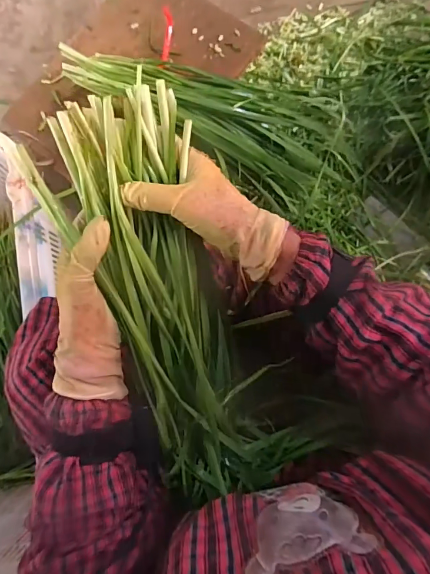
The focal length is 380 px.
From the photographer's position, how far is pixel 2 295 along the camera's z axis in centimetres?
75.7

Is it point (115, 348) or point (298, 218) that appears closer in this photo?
point (115, 348)

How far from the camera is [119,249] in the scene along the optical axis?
1.070ft

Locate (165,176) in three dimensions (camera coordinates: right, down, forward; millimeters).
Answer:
(-43, -93, 318)

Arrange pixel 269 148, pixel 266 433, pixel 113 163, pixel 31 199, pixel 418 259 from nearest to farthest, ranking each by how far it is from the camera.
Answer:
1. pixel 113 163
2. pixel 266 433
3. pixel 31 199
4. pixel 269 148
5. pixel 418 259

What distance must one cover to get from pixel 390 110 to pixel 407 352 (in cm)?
70.2

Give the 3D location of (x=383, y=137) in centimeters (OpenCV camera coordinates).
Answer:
(36.9, -32.8, 83.5)

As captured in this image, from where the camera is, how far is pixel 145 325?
35.4 cm

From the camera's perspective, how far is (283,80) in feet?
3.08

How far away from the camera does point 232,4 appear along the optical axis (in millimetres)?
1012

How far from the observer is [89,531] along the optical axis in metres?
0.33

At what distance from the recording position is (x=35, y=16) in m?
1.06

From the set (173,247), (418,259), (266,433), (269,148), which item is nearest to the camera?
(173,247)

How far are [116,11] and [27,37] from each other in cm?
50.8

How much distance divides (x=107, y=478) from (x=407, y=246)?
0.74m

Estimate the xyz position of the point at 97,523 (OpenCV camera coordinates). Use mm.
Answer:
(-107, 214, 338)

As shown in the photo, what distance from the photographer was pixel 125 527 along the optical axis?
1.169 ft

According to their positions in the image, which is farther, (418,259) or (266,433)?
(418,259)

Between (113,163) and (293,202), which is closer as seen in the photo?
(113,163)

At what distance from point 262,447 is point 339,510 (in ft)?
0.56

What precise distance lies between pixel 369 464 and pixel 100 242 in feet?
0.94

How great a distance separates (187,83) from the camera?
0.64 metres

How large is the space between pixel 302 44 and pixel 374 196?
442mm
